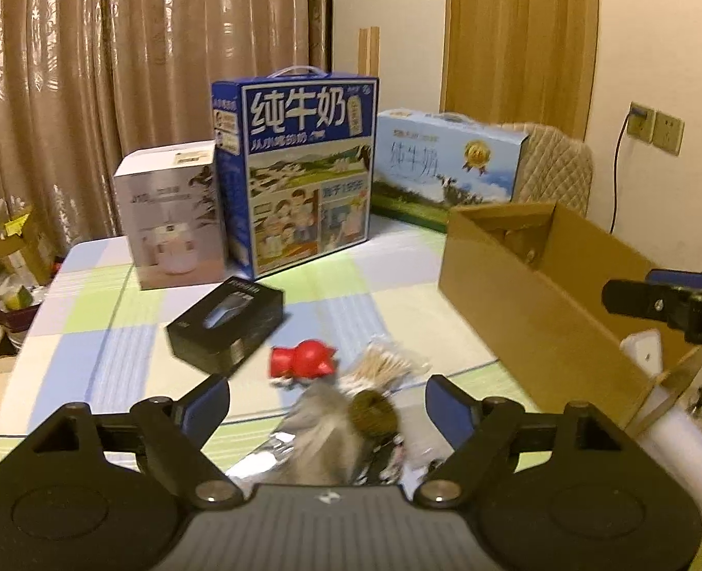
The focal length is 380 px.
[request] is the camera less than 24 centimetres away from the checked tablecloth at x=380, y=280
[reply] no
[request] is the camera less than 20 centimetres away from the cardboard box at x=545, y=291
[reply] no
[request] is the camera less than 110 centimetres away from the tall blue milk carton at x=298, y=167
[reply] yes
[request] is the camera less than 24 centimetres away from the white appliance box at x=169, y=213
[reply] no
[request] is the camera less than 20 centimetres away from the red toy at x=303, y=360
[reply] no
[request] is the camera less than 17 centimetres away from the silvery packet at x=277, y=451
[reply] no
